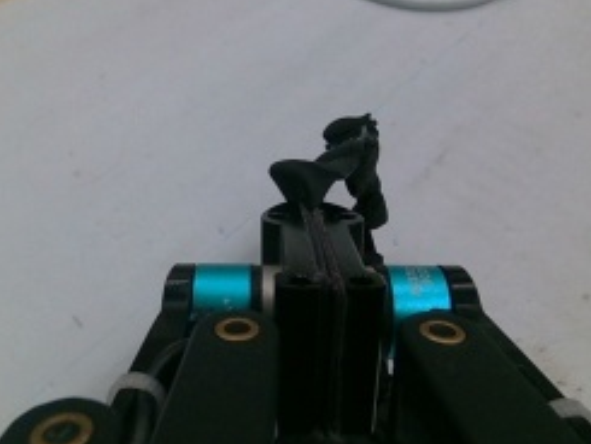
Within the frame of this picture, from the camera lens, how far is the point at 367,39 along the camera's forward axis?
0.286 meters

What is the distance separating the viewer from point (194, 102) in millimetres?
253

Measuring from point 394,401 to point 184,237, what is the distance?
0.148 metres

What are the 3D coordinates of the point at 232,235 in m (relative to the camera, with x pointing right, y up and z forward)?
(-0.026, -0.005, 0.213)

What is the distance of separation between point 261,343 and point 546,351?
162mm

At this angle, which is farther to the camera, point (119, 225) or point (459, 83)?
point (459, 83)

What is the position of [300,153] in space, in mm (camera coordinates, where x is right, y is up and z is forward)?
(2, 31, 240)

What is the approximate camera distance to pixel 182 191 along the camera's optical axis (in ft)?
0.733

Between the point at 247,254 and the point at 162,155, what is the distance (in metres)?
0.064

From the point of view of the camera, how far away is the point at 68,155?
0.230 metres

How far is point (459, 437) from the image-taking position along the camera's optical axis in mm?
57

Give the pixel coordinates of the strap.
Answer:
(343,160)

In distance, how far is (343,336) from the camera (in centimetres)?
8.4

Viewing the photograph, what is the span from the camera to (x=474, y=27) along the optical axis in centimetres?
29.7

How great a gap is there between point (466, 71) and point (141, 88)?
0.547 ft

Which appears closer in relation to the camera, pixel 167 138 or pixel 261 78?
pixel 167 138

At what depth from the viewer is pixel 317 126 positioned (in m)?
0.249

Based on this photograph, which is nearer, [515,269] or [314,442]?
[314,442]
